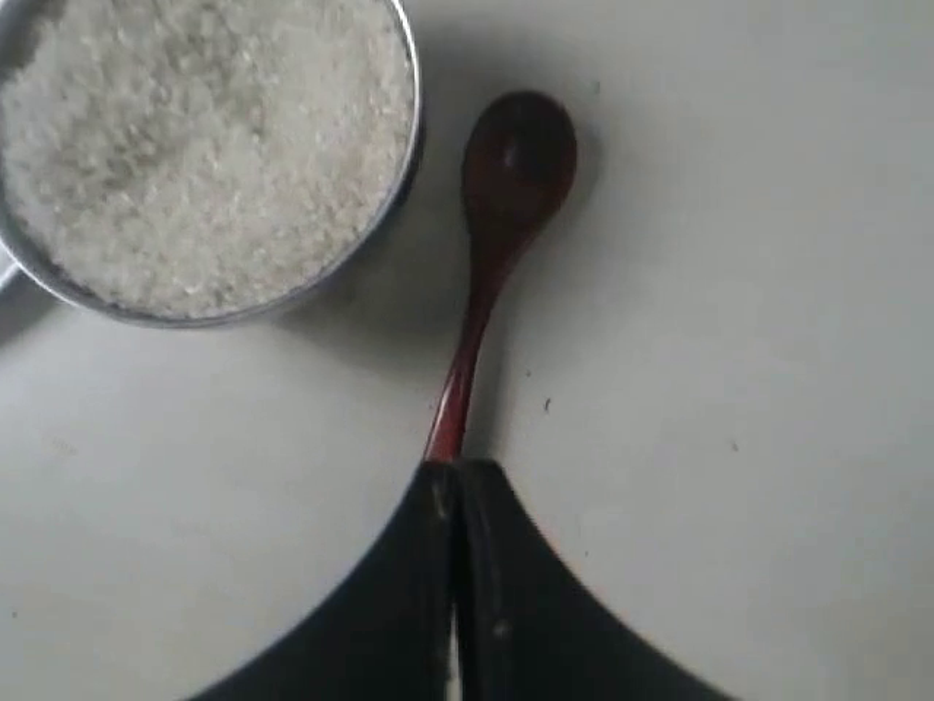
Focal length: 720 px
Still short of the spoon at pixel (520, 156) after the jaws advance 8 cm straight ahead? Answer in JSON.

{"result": true}

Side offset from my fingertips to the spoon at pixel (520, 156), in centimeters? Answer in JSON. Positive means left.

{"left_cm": -2.1}

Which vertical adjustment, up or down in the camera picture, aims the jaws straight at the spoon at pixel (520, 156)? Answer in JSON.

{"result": "up"}

